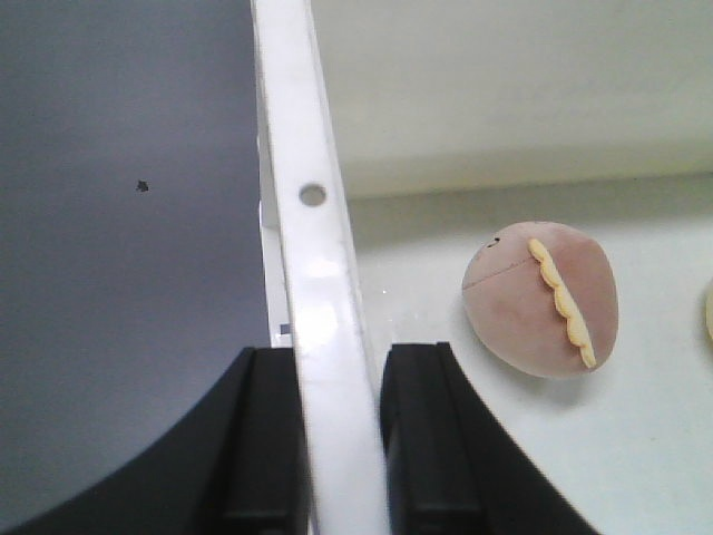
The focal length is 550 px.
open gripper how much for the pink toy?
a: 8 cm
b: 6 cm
a
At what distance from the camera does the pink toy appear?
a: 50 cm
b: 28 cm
b
